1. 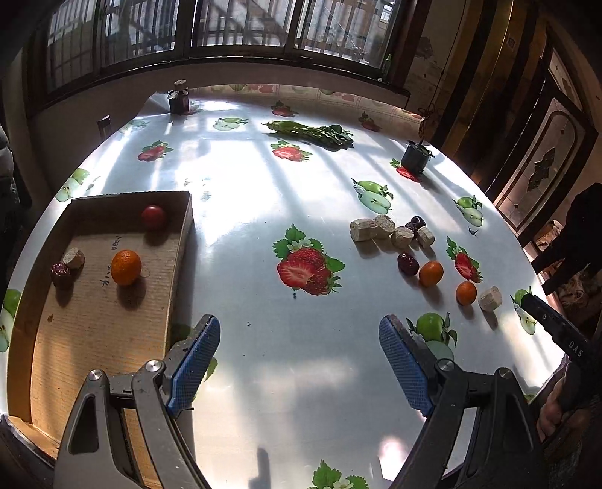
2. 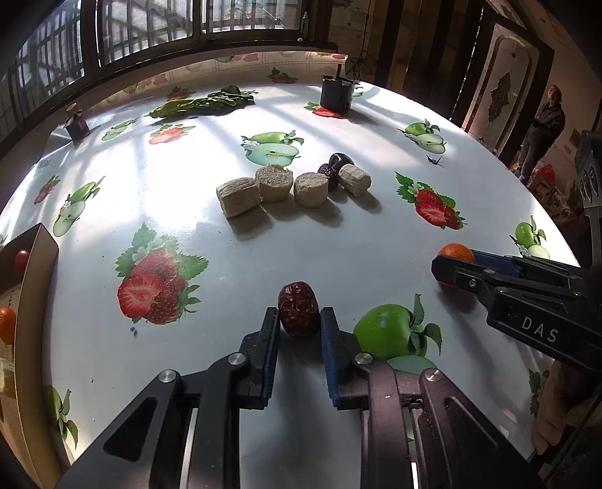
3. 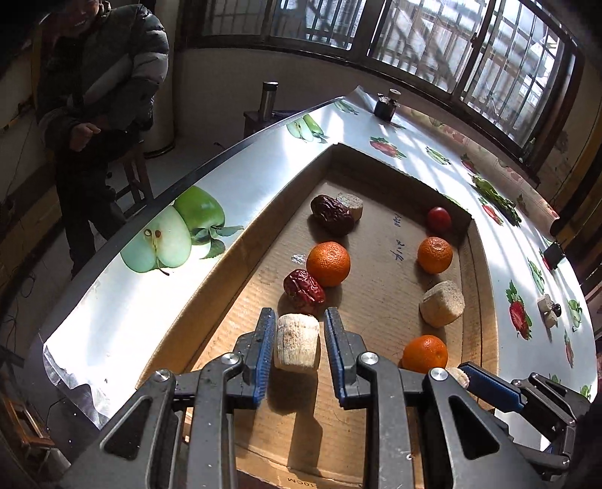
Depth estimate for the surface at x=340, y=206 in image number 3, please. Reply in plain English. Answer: The camera sees the surface at x=340, y=206 in image number 3 at a depth of 18.9 centimeters.
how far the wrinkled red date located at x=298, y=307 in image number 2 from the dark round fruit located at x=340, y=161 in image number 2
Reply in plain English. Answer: Measured point to point, the wrinkled red date located at x=298, y=307 in image number 2 and the dark round fruit located at x=340, y=161 in image number 2 are 15.2 centimeters apart.
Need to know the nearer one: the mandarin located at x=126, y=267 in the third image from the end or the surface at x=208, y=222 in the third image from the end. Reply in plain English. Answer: Looking at the mandarin located at x=126, y=267 in the third image from the end and the surface at x=208, y=222 in the third image from the end, the camera sits closer to the mandarin located at x=126, y=267 in the third image from the end.
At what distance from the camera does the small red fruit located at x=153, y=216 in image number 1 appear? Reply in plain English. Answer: Looking through the camera, the small red fruit located at x=153, y=216 in image number 1 is about 22.1 centimeters away.
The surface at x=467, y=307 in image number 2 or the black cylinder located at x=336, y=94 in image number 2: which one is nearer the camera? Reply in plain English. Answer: In the comparison between the surface at x=467, y=307 in image number 2 and the black cylinder located at x=336, y=94 in image number 2, the closer to the camera is the surface at x=467, y=307 in image number 2.
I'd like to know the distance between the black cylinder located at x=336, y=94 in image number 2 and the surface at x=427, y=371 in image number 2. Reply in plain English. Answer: distance from the black cylinder located at x=336, y=94 in image number 2 to the surface at x=427, y=371 in image number 2 is roughly 41.1 centimeters
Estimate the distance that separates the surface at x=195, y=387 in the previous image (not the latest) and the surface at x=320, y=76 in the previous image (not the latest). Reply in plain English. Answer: Measured point to point, the surface at x=195, y=387 in the previous image (not the latest) and the surface at x=320, y=76 in the previous image (not the latest) are 70.0 centimeters apart.
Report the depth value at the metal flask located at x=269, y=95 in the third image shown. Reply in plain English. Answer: Along the camera's viewing axis, the metal flask located at x=269, y=95 in the third image shown is 90.3 centimeters out.
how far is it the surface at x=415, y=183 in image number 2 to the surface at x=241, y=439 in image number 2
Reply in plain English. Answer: The real-world distance between the surface at x=415, y=183 in image number 2 and the surface at x=241, y=439 in image number 2 is approximately 27.8 centimeters.
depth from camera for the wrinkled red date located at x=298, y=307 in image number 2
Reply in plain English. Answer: From where the picture was taken, the wrinkled red date located at x=298, y=307 in image number 2 is about 11.8 centimeters away.
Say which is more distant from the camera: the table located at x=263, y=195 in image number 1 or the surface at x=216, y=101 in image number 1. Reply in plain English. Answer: As for the table located at x=263, y=195 in image number 1 and the surface at x=216, y=101 in image number 1, the farther away is the surface at x=216, y=101 in image number 1.
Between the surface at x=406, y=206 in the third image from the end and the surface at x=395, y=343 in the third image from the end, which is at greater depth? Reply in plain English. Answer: Between the surface at x=406, y=206 in the third image from the end and the surface at x=395, y=343 in the third image from the end, the object deeper in the scene is the surface at x=406, y=206 in the third image from the end.
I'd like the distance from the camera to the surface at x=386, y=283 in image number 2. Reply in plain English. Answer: Looking through the camera, the surface at x=386, y=283 in image number 2 is about 15.3 centimeters away.
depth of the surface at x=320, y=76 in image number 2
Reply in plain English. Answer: From where the picture was taken, the surface at x=320, y=76 in image number 2 is about 50.4 centimeters away.
